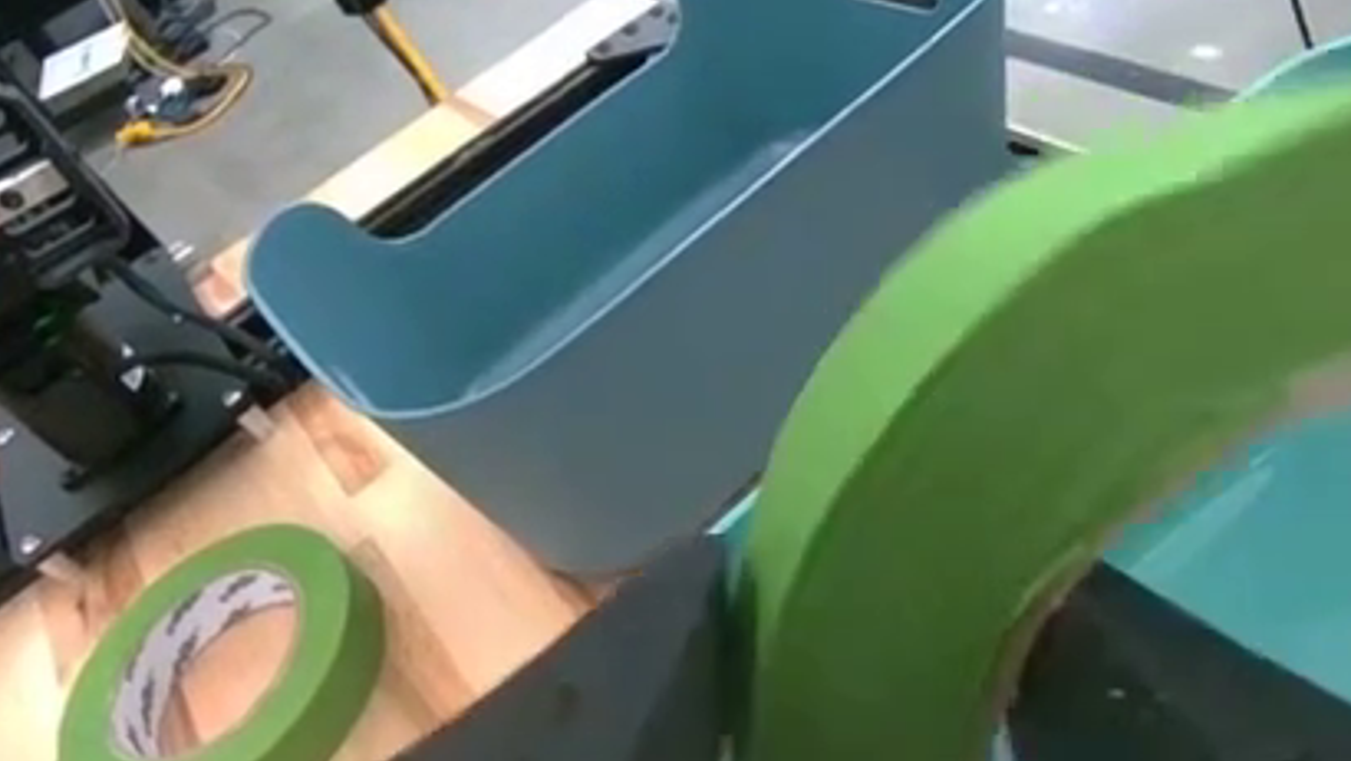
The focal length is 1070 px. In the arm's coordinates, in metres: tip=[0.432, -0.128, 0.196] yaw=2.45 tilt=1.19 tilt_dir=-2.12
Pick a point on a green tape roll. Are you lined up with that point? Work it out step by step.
Green tape roll: pixel (1039, 347)
Going straight down, the gripper lands at: (868, 566)
Error right in the image ≈ 0.021 m
Error up in the image ≈ -0.007 m (as if seen from straight overhead; perspective puts the point's pixel above the landing spot)
Image right, in the arm's axes = (cos(yaw), sin(yaw)) = (cos(2.45), sin(2.45)) = (-0.770, 0.638)
Image up, in the arm's axes = (-sin(yaw), cos(yaw)) = (-0.638, -0.770)
Move = error right × image right + error up × image up = 0.021 × (-0.770, 0.638) + (-0.007) × (-0.638, -0.770) = (-0.012, 0.019) m
New position = tip + move = (0.432, -0.128) + (-0.012, 0.019) = (0.420, -0.109) m
Length of the move = √((-0.012)² + 0.019²) = 0.022 m
Lined up (within 0.02 m)? 0.022 ≥ 0.02, so no
